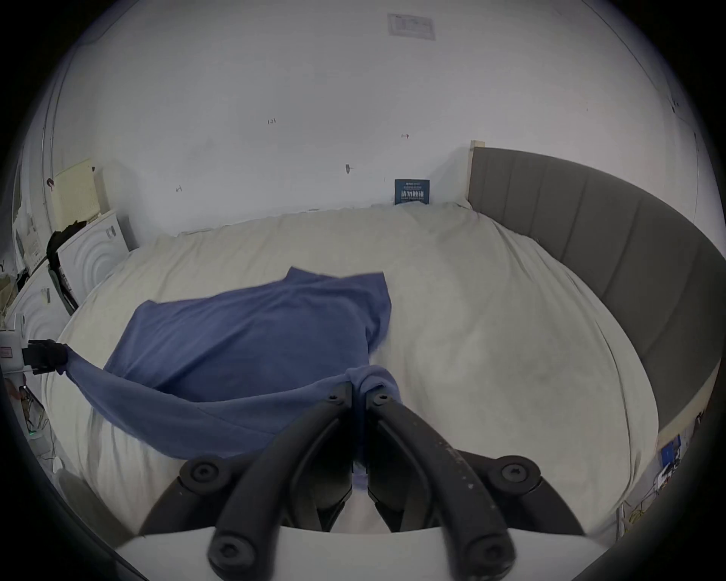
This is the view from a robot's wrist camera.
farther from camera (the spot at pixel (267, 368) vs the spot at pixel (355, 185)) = spot at pixel (355, 185)
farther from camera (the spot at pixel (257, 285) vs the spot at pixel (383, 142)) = spot at pixel (383, 142)
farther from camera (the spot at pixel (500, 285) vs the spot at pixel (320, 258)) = spot at pixel (320, 258)
